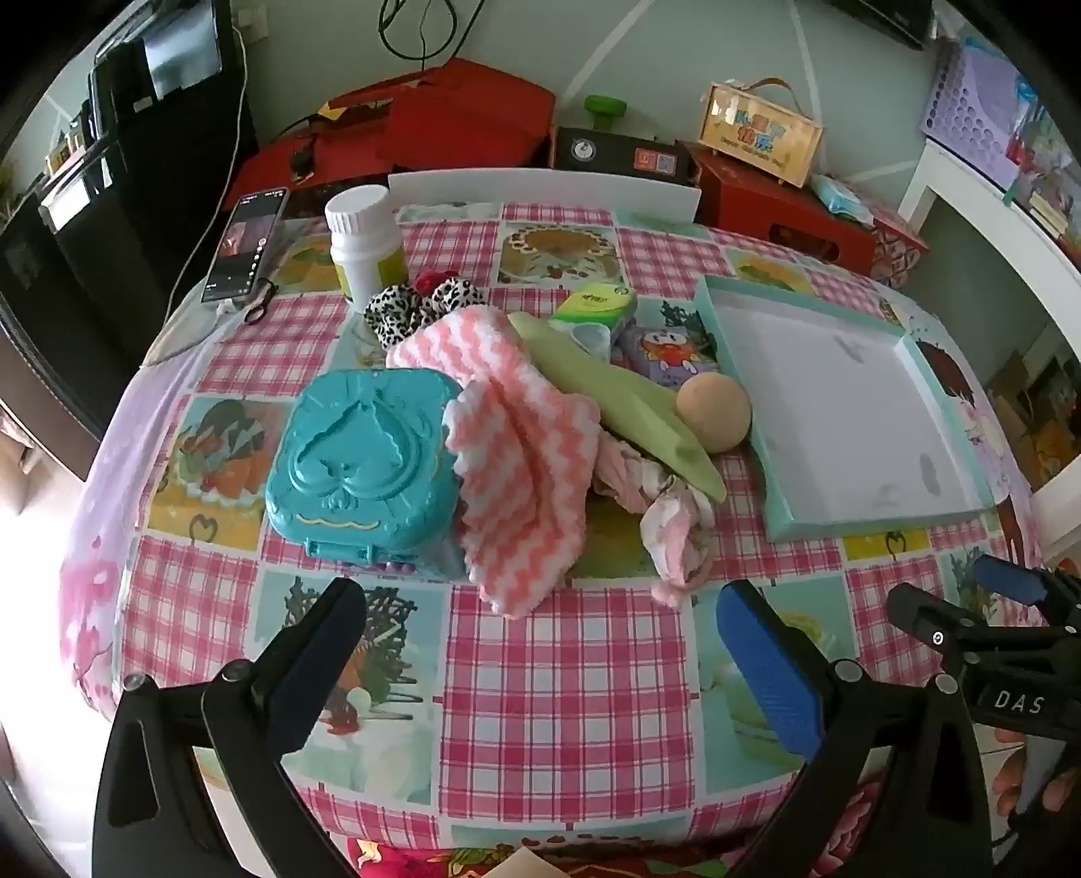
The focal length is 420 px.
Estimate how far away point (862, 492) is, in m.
0.239
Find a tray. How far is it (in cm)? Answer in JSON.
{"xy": [857, 434], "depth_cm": 26.7}
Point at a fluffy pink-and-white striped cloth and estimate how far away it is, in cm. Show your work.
Location: (523, 440)
Edges: (462, 308), (565, 574)
Apparent size = sqrt((565 - 462)^2 + (574 - 308)^2) = 285 px
Physical size: about 14.0 cm
Distance = focal length * physical size / apparent size = 420 * 14.0 / 285 = 20.6 cm
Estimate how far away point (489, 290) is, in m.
0.332
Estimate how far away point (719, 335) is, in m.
0.276
